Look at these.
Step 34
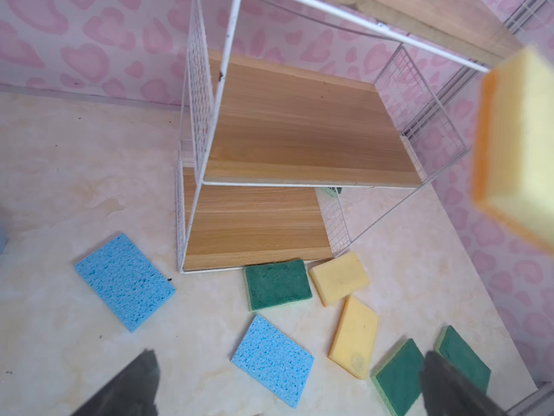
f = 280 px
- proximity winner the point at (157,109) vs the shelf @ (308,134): the shelf @ (308,134)
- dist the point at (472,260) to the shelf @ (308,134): 71.9 cm
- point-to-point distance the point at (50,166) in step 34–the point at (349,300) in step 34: 55.5 cm
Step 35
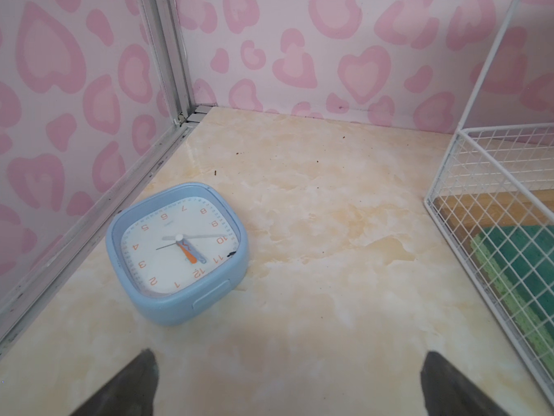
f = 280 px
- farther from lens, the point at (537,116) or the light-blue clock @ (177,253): the point at (537,116)
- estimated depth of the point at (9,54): 25.1 cm
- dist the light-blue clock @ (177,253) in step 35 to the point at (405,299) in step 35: 17.7 cm
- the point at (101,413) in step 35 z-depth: 6.9 cm
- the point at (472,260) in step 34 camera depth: 77.0 cm
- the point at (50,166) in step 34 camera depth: 46.2 cm
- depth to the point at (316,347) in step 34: 47.4 cm
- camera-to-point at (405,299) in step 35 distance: 21.1 cm
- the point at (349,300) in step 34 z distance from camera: 51.7 cm
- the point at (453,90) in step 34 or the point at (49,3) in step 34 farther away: the point at (453,90) in step 34
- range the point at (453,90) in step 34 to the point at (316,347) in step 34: 78.2 cm
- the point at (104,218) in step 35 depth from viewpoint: 32.6 cm
